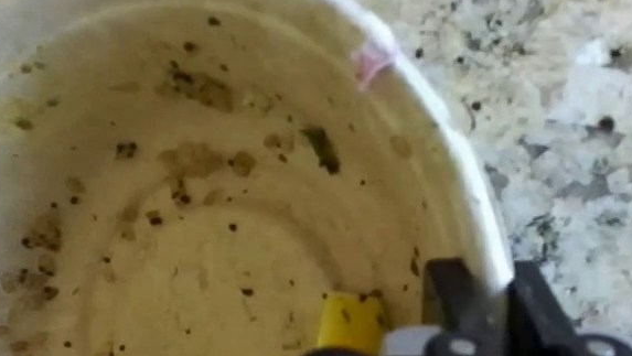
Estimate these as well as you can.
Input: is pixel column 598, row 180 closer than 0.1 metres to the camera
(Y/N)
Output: N.
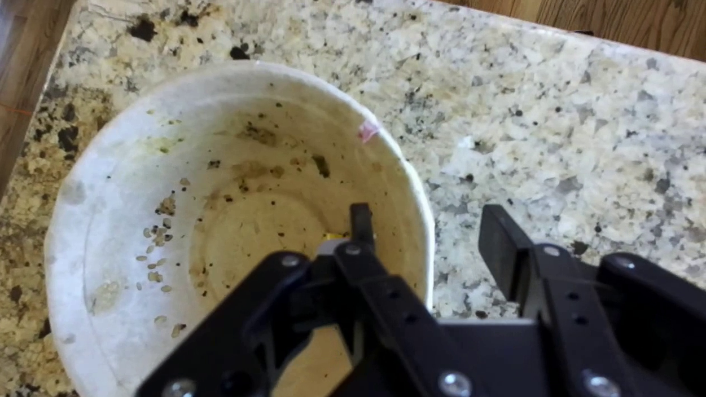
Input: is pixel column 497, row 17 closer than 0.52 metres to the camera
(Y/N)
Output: Y.
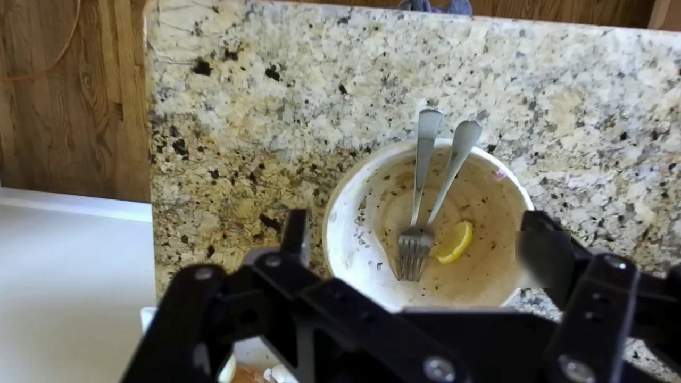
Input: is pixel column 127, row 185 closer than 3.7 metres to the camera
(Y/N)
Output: Y.
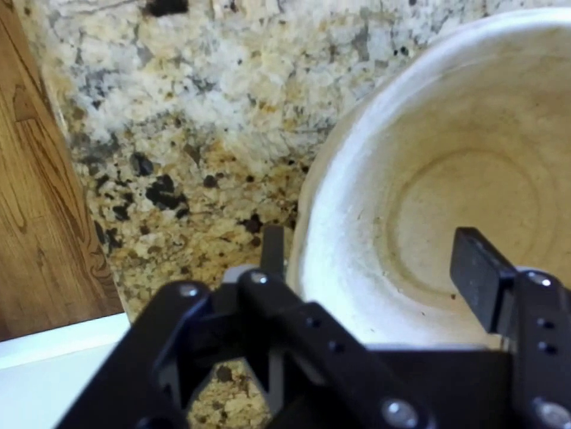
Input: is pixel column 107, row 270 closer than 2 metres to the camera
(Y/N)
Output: Y.
